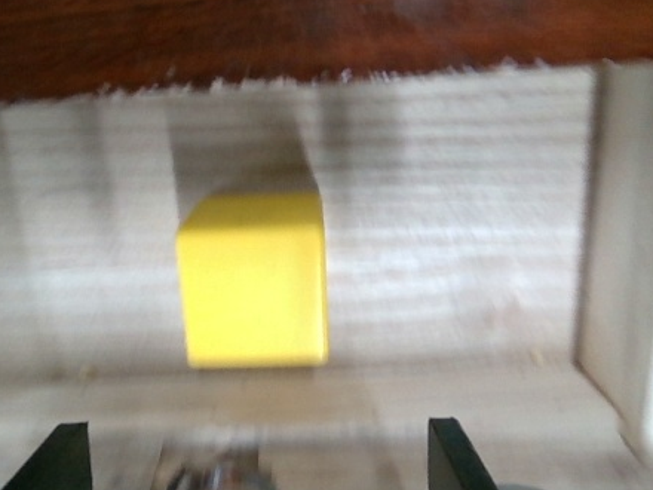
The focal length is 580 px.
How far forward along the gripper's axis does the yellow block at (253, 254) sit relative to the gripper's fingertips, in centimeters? Estimated 3 cm.
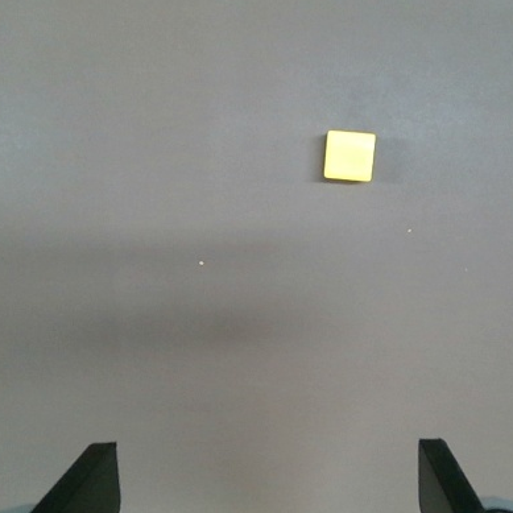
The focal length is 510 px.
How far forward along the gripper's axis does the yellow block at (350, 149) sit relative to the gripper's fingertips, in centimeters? Estimated 39 cm.
